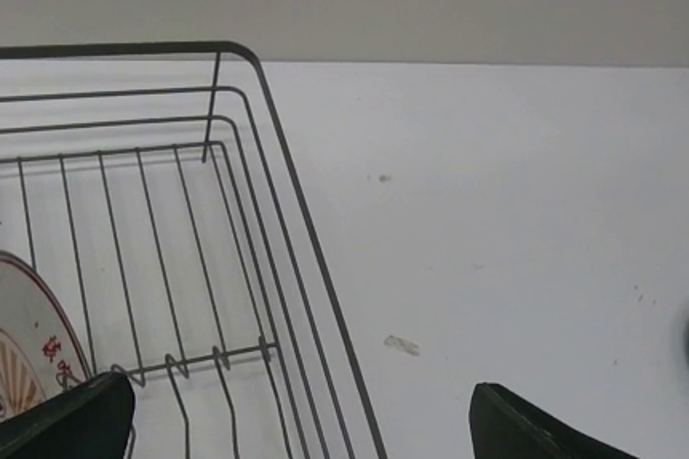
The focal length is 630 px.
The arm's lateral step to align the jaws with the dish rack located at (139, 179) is six inches to the left.
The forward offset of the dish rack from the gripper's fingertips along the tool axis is thirteen inches.
